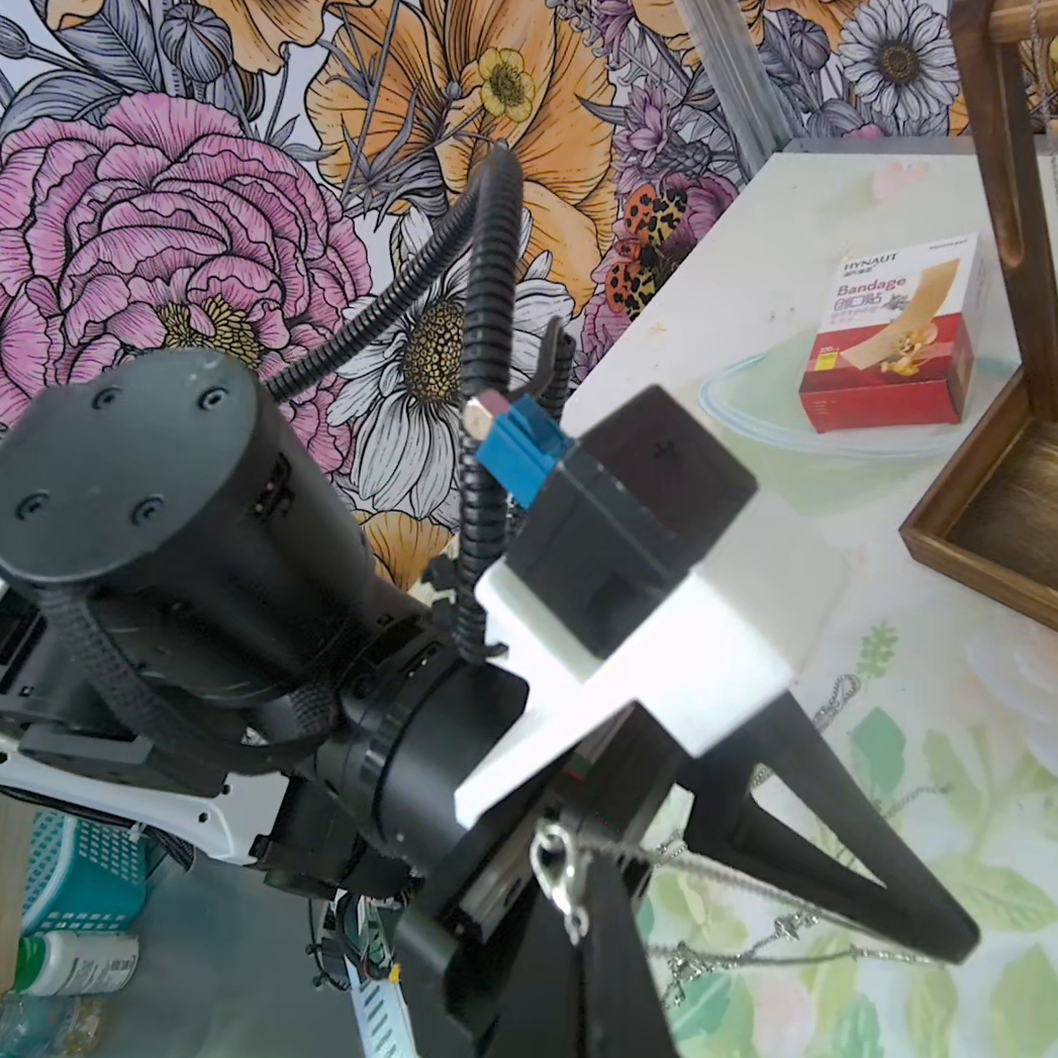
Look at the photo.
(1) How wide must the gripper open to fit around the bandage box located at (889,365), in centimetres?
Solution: 11 centimetres.
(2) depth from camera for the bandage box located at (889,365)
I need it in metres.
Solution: 0.48 metres.
